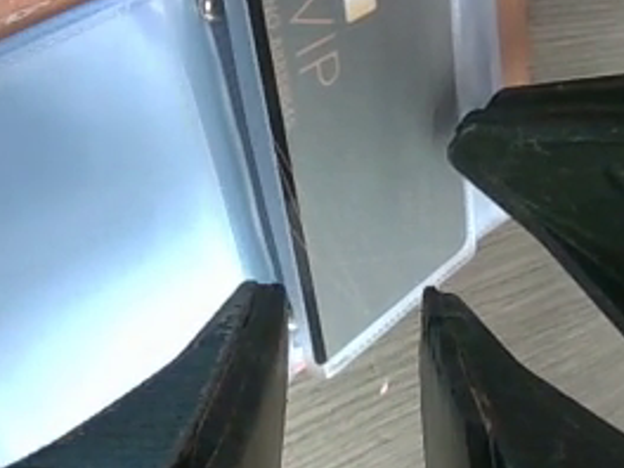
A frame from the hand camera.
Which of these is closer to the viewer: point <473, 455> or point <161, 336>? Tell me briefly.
point <473, 455>

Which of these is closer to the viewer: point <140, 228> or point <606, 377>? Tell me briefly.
point <140, 228>

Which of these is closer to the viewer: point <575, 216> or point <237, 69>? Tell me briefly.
point <237, 69>

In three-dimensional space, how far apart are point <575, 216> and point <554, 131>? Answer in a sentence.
That's roughly 2.0 cm.

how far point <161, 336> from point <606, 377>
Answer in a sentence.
It comes to 20.7 cm.

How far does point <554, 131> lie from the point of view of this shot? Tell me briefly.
Maybe 18.1 cm.

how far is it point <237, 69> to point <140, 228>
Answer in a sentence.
The distance is about 3.2 cm.

